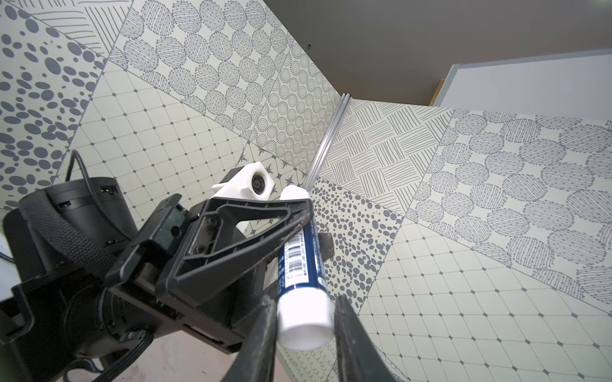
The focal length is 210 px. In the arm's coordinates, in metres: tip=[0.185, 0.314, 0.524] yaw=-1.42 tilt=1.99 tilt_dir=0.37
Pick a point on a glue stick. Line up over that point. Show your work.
Glue stick: at (304, 308)
Going straight down, the gripper lands at: (304, 308)
Error right in the image ≈ -0.002 m
Error up in the image ≈ -0.006 m
Image right, in the arm's axes = (cos(yaw), sin(yaw)) = (cos(-1.42), sin(-1.42)) = (0.150, -0.989)
Image up, in the arm's axes = (-sin(yaw), cos(yaw)) = (0.989, 0.150)
Move = error right × image right + error up × image up = -0.002 × (0.150, -0.989) + (-0.006) × (0.989, 0.150) = (-0.006, 0.001) m
Target = tip + move = (0.185, 0.314) + (-0.006, 0.001) = (0.179, 0.315) m
Length of the move = √((-0.006)² + 0.001²) = 0.006 m
Lined up before the move (within 0.02 m)? 0.006 < 0.02, so yes
